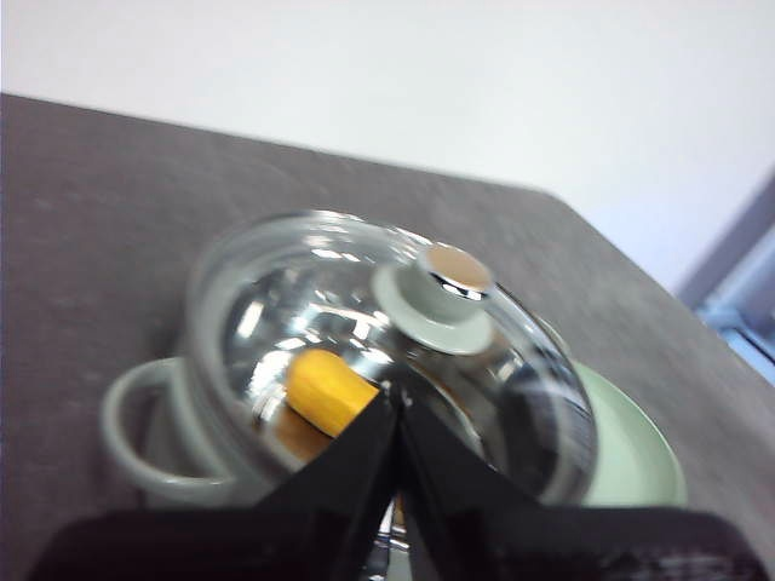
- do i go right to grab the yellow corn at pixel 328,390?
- no
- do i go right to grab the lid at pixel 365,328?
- no
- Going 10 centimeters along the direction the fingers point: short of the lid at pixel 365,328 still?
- yes
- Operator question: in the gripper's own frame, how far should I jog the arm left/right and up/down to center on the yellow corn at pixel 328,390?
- left 42 millimeters and down 106 millimeters
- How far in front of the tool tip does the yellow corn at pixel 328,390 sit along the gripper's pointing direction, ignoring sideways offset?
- 184 millimeters
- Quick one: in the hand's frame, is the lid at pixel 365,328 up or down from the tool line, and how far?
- down 89 millimeters
